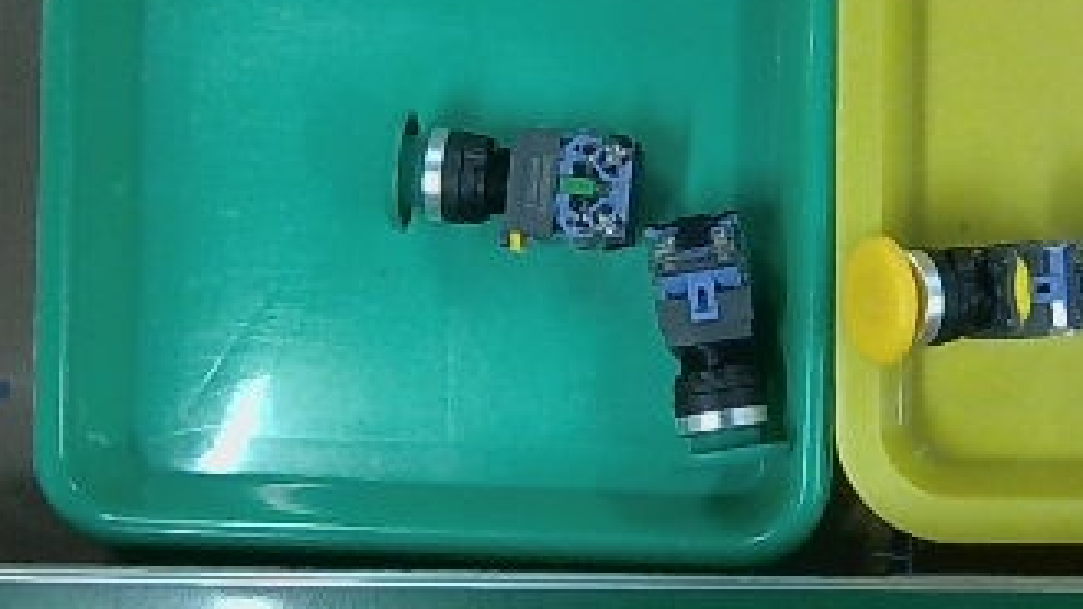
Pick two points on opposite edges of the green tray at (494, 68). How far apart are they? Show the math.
Actual size ~ 24.7 cm
Edge pixels: (46, 62), (829, 73)
Size in pixels = sqrt((829 - 46)**2 + (73 - 62)**2) = 783 px
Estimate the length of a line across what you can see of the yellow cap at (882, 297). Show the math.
Actual size ~ 3.7 cm
Edge pixels: (882, 238), (882, 363)
Size in pixels = 363 - 238 = 125 px
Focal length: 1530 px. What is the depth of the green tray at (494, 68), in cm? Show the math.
Distance = focal length * actual size / size in pixels = 1530 * 24.7 / 783 = 48.3 cm
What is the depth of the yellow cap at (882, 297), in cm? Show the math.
Distance = focal length * actual size / size in pixels = 1530 * 3.7 / 125 = 45.3 cm
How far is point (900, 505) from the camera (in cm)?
47.2
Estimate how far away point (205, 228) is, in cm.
50.4
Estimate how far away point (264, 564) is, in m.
0.497
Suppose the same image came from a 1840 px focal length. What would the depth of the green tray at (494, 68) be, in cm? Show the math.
Distance = focal length * actual size / size in pixels = 1840 * 24.7 / 783 = 58.0 cm
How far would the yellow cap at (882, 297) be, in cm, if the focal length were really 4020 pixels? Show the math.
Distance = focal length * actual size / size in pixels = 4020 * 3.7 / 125 = 119.0 cm
